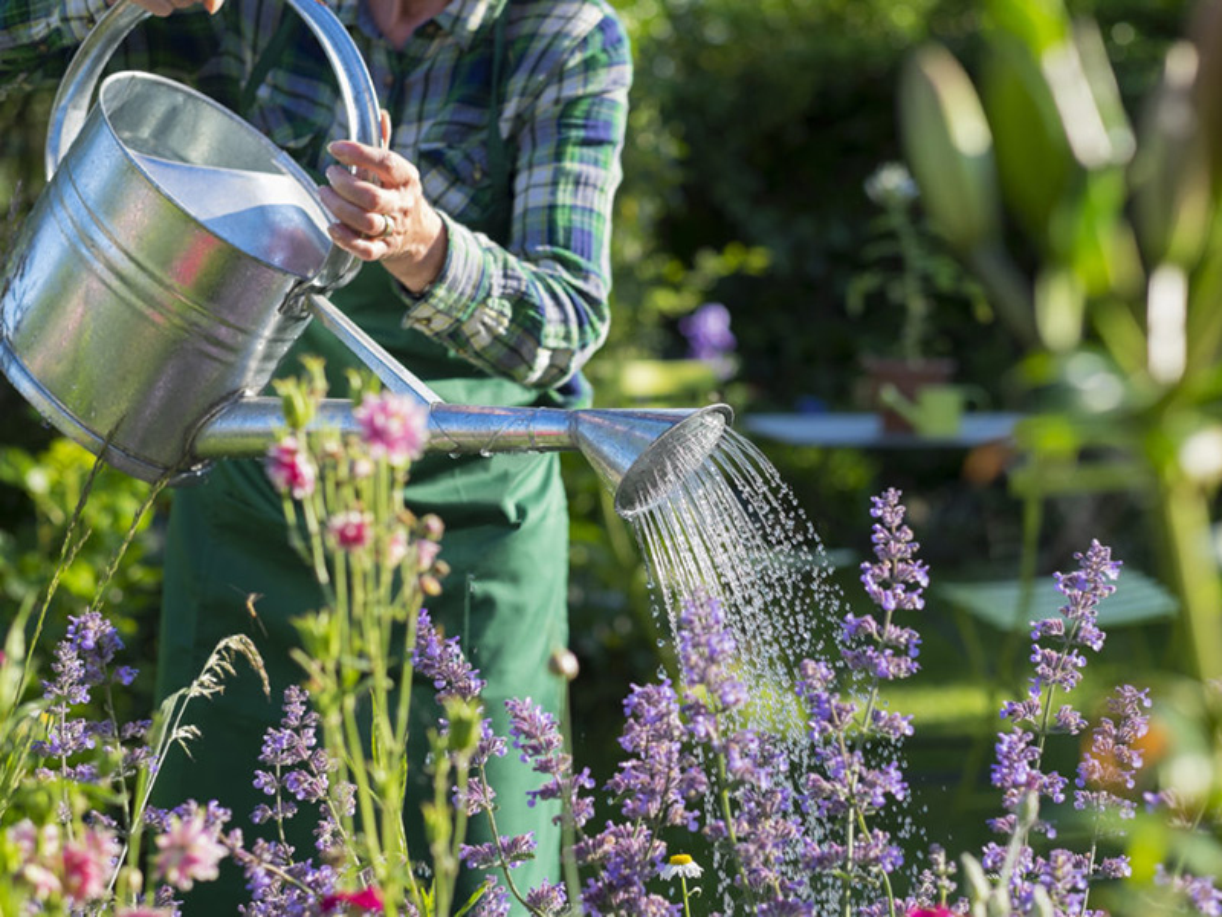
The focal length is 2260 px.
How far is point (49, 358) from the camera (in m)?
1.483
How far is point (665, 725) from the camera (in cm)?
133.4
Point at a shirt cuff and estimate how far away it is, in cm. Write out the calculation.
Position in the image: (451, 285)
Opposite edges: (428, 333), (474, 233)
Size in pixels = √((474 - 428)² + (333 - 233)²) = 110 px
Physical size ≈ 8.1 cm
Distance = focal length · physical size / size in pixels = 2260 · 8.1 / 110 = 166.4 cm
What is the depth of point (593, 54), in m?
1.801
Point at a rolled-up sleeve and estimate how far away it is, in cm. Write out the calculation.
Position in the image: (549, 228)
Opposite edges: (497, 372), (613, 14)
Size in pixels = √((613 - 497)² + (372 - 14)²) = 376 px
Physical size ≈ 29.4 cm
Distance = focal length · physical size / size in pixels = 2260 · 29.4 / 376 = 176.7 cm
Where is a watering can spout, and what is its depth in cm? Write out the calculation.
Position in the image: (486, 430)
Opposite edges: (206, 425), (711, 448)
Size in pixels = √((711 - 206)² + (448 - 425)²) = 506 px
Physical size ≈ 31.2 cm
Distance = focal length · physical size / size in pixels = 2260 · 31.2 / 506 = 139.4 cm
